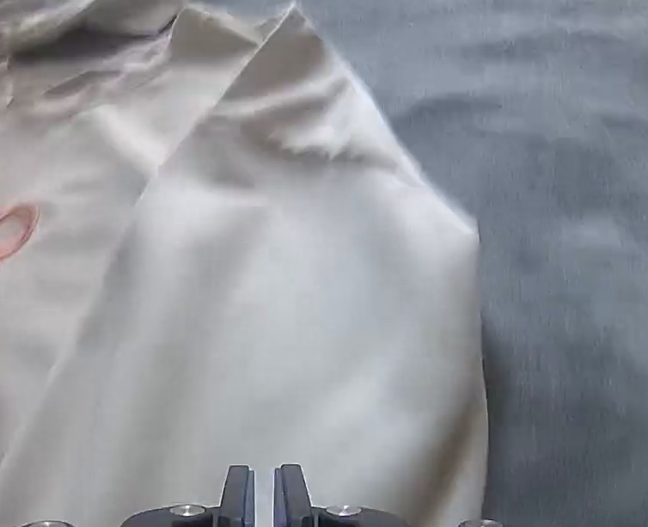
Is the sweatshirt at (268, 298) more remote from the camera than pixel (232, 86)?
No
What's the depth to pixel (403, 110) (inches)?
It's roughly 11.8 in from the lens.
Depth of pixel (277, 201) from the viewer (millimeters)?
Estimated at 238 mm.
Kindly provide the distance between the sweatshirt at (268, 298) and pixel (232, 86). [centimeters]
It's about 15.2 cm.
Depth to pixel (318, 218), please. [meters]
Around 0.230 m.
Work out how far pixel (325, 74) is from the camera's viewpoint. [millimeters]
It's roughly 318 mm from the lens.
